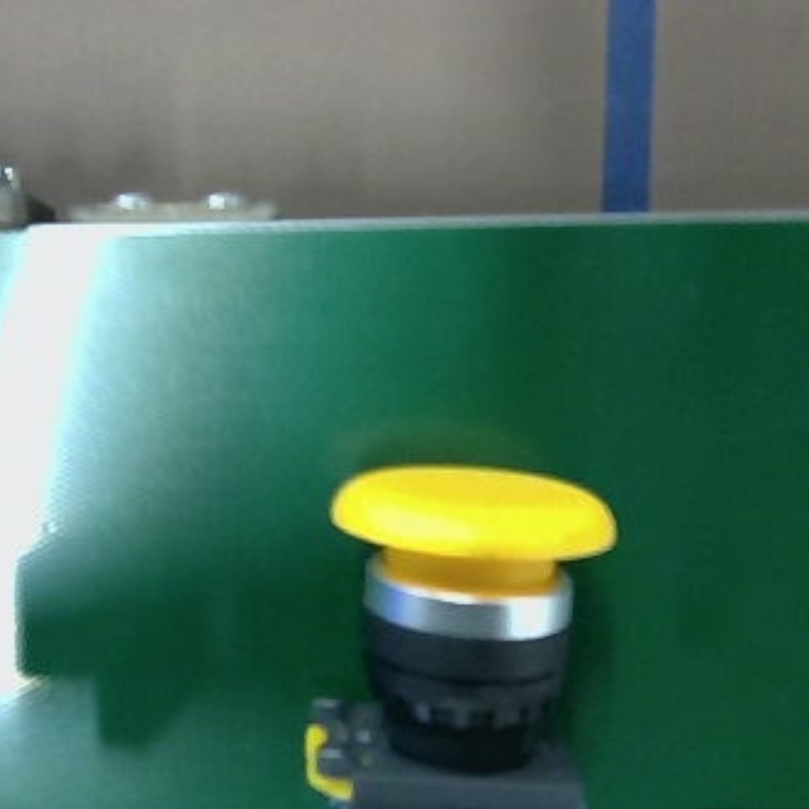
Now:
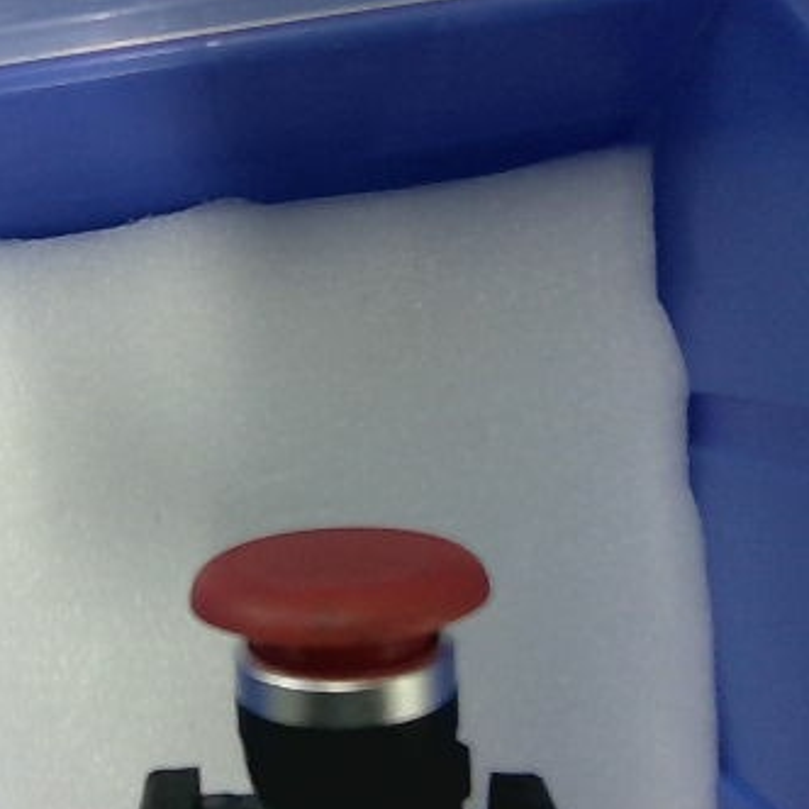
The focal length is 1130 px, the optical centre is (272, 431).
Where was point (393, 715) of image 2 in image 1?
moved
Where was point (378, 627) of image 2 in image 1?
moved
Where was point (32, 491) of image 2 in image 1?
out of view
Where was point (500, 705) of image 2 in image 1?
out of view
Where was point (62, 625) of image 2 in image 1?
out of view
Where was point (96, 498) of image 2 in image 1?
out of view
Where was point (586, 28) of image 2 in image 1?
out of view
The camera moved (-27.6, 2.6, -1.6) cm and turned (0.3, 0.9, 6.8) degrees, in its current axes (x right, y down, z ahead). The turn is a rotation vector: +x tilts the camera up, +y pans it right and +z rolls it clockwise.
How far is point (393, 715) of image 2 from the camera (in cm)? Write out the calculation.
In image 1: it moved, so can't triangulate
Estimated depth ≈ 13.2 cm
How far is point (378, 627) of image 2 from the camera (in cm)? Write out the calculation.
In image 1: it moved, so can't triangulate
Estimated depth ≈ 13.2 cm
